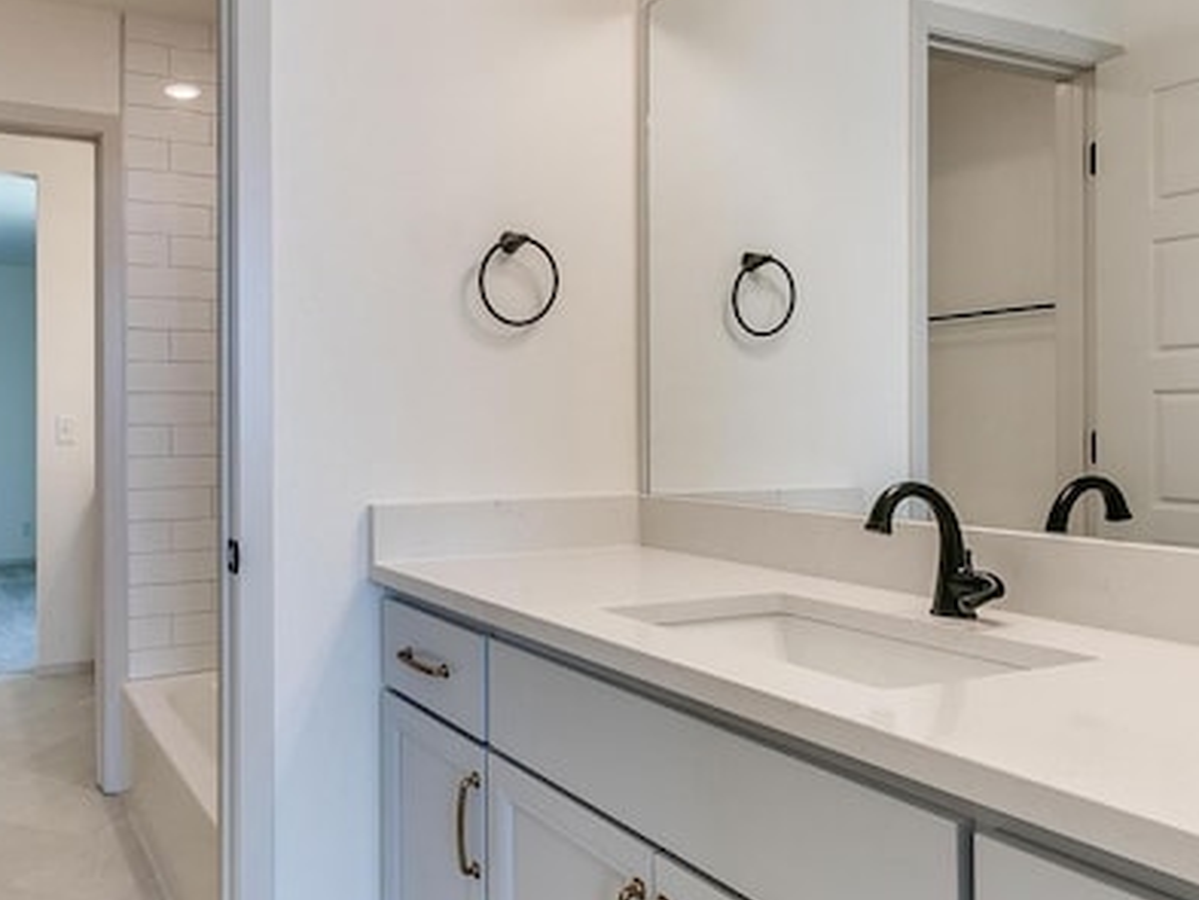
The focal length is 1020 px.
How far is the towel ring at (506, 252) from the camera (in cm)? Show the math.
Edges: (517, 230), (517, 330)
Actual span ~ 19.0 cm
Apparent span = 330 - 230 = 100 px
Depth = focal length * actual span / apparent span = 1020 * 19.0 / 100 = 193.8 cm
